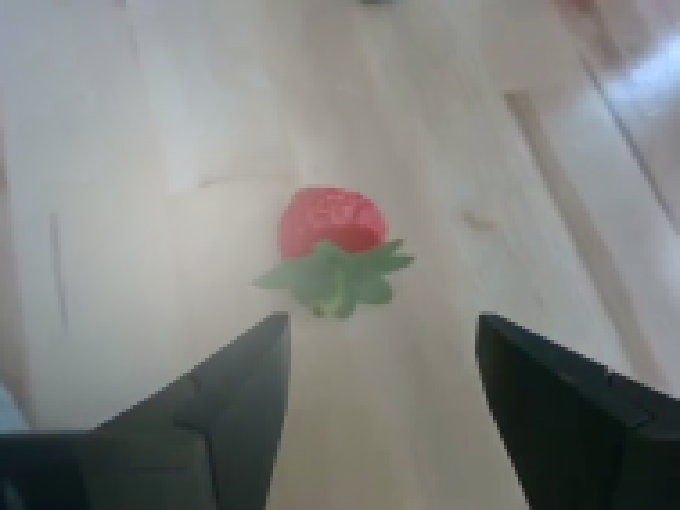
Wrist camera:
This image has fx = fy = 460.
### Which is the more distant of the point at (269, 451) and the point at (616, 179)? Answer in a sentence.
That would be the point at (616, 179).

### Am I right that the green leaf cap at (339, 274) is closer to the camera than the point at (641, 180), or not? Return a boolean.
True

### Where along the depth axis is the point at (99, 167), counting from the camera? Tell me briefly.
Roughly 0.153 meters from the viewpoint.

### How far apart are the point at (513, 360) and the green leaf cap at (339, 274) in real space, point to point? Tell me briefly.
About 0.055 meters.

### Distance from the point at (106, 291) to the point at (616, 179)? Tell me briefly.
Best guess: 0.184 meters.

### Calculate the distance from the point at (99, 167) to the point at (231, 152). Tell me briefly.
roughly 0.043 meters

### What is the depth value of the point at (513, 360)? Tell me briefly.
Close to 0.086 meters.

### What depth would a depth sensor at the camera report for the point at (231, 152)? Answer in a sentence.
It's 0.160 meters away.

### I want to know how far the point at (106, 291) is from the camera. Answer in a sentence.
The camera is 0.141 meters from the point at (106, 291).

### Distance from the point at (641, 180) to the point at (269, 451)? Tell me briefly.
About 0.170 meters apart.

